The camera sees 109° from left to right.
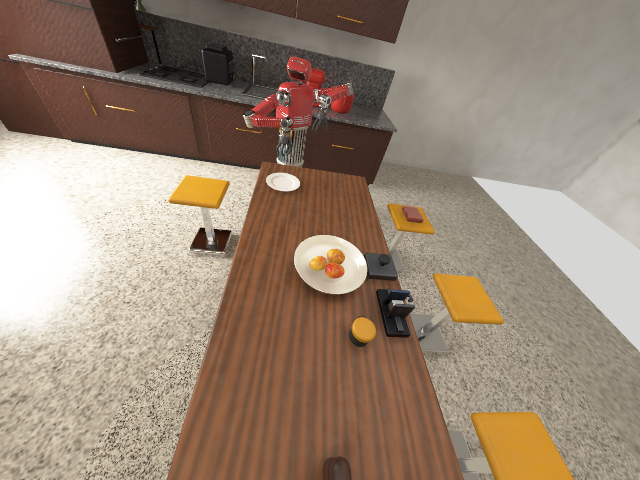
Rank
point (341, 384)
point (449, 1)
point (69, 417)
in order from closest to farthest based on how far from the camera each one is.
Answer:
1. point (341, 384)
2. point (69, 417)
3. point (449, 1)

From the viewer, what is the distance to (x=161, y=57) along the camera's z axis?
3096 mm

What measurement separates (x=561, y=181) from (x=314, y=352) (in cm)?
689.5

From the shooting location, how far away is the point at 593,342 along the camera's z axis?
7.741 ft

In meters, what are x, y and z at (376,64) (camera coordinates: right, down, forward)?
(0.847, -2.632, 3.424)

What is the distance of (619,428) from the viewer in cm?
180.9

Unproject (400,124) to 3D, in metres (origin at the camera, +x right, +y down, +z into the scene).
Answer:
(1.427, -2.048, 4.048)

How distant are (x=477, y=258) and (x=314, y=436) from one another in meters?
3.018

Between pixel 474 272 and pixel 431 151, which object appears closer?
pixel 474 272

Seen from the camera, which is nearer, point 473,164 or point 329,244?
point 329,244

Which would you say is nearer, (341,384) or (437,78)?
(341,384)

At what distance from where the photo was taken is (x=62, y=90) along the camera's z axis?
2.649 meters

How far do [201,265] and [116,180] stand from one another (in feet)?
5.703

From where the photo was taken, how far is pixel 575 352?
223.3 cm

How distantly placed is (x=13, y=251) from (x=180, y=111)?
2.106 meters

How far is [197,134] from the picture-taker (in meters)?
3.069

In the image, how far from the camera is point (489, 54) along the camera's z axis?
133.23 inches

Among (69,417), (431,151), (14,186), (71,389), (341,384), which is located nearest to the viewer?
(341,384)

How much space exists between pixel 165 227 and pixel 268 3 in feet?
8.280

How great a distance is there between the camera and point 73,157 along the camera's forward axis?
9.461 ft

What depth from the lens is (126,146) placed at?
124.02 inches

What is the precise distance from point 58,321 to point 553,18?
20.947ft

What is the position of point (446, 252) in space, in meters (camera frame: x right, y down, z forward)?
(1.627, 0.161, 2.936)
